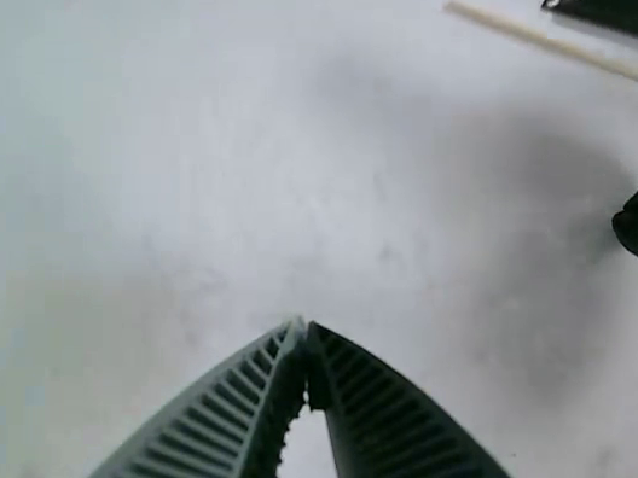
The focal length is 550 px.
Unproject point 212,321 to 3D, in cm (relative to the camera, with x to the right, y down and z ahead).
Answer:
(-4.0, 3.1, 20.9)

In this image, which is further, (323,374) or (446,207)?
(446,207)

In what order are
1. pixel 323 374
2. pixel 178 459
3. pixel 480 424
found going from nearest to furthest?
1. pixel 178 459
2. pixel 323 374
3. pixel 480 424

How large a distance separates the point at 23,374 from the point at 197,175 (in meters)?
0.098

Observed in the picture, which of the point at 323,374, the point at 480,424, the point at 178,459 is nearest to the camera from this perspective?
the point at 178,459

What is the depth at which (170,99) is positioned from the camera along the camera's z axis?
23.2 centimetres

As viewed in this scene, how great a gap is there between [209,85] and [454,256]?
0.125 metres

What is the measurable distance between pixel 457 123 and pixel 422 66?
0.098 feet

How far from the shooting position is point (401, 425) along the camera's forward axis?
0.095m

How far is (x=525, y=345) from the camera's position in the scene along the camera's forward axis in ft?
0.670

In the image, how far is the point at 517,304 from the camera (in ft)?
0.682

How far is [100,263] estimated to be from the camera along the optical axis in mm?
216

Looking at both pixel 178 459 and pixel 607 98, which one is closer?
pixel 178 459

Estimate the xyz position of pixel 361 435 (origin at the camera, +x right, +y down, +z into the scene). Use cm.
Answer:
(0.7, 3.3, 9.4)

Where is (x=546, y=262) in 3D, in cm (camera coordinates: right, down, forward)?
(8.7, 0.9, 21.1)

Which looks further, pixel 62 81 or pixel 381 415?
pixel 62 81

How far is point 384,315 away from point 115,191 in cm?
11.9

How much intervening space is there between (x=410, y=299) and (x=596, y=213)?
8.1 cm

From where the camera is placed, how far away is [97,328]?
0.687ft

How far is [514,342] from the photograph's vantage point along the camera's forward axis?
0.205 meters

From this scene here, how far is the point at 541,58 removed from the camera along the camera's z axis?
0.232 metres

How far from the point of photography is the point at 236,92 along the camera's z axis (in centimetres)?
23.2

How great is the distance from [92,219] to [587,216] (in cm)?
19.5
